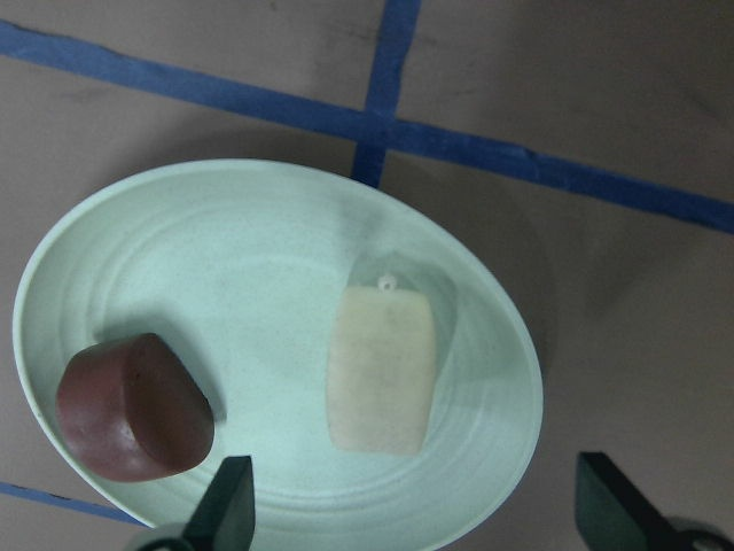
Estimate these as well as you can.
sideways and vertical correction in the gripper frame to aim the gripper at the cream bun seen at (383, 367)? left by 0.8 centimeters; up by 2.7 centimeters
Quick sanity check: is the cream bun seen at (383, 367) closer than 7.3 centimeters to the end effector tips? yes
